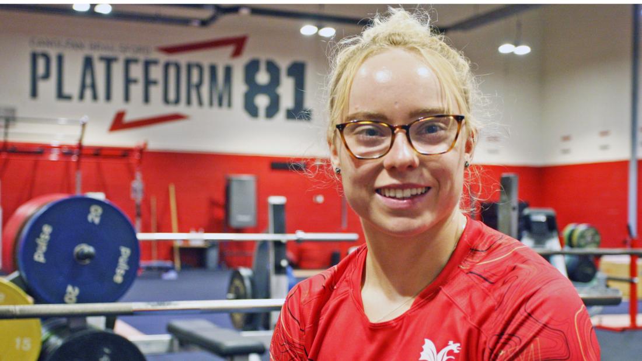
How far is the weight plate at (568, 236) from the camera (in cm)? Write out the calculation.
Edges: (571, 223), (566, 246)
Actual size ≈ 29.1 cm
Apparent size = √((571 − 566)² + (246 − 223)²) = 24 px
Focal length ≈ 580 px
Distance = focal length × actual size ÷ apparent size = 580 × 29.1 ÷ 24 = 703.2 cm
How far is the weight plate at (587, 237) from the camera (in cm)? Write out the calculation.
Edges: (570, 237), (601, 237)
Actual size ≈ 35.5 cm
Apparent size = 601 − 570 = 31 px
Distance = focal length × actual size ÷ apparent size = 580 × 35.5 ÷ 31 = 664.2 cm
